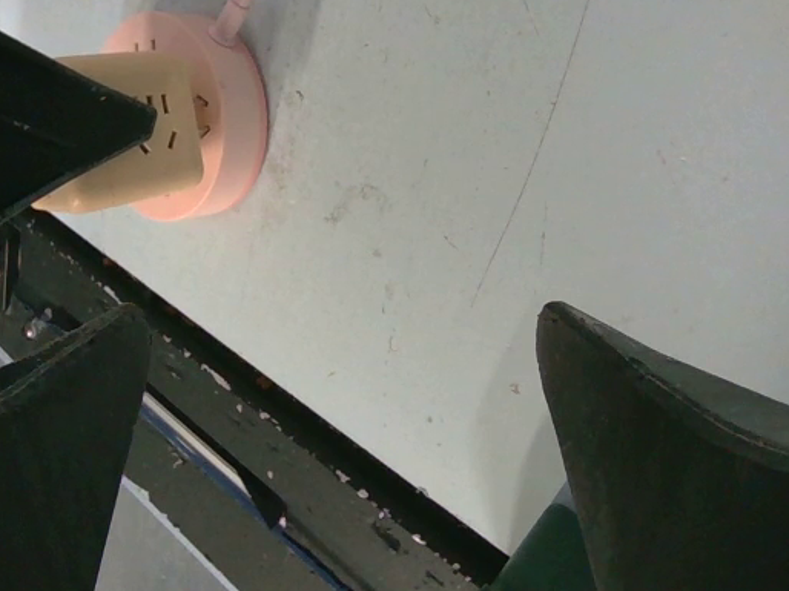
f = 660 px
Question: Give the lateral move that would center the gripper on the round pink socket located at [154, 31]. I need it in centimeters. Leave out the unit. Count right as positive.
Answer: -8.7

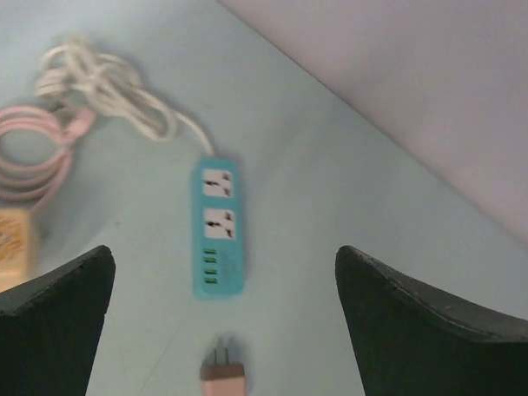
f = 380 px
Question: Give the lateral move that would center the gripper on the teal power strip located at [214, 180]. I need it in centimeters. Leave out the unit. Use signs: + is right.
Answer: -1.0

